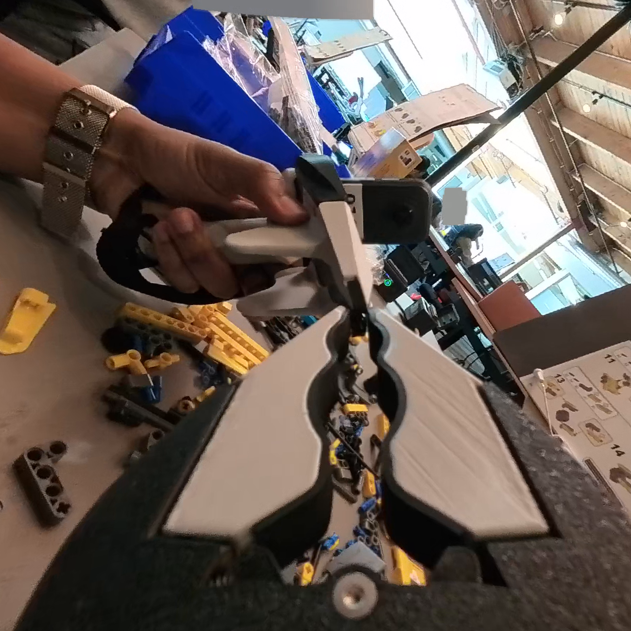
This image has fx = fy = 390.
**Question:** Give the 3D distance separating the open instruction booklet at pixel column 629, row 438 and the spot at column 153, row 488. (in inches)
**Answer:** approx. 16.7 inches

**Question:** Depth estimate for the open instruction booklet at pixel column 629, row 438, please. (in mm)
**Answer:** approx. 328 millimeters

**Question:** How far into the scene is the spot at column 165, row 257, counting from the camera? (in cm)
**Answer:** approx. 23.3 centimeters

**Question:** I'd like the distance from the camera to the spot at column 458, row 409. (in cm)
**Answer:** approx. 8.4 centimeters

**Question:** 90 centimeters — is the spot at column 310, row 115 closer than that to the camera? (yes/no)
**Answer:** yes

